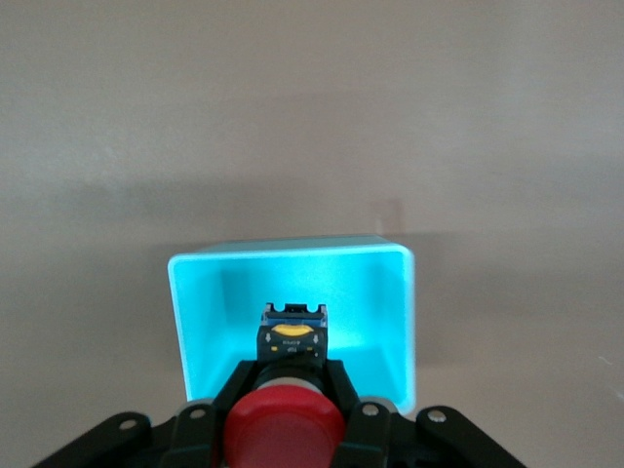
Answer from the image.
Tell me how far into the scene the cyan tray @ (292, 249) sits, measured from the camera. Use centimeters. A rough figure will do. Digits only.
23

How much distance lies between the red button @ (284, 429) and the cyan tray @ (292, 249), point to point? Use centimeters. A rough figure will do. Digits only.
13

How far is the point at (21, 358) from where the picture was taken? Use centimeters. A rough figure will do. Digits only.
32

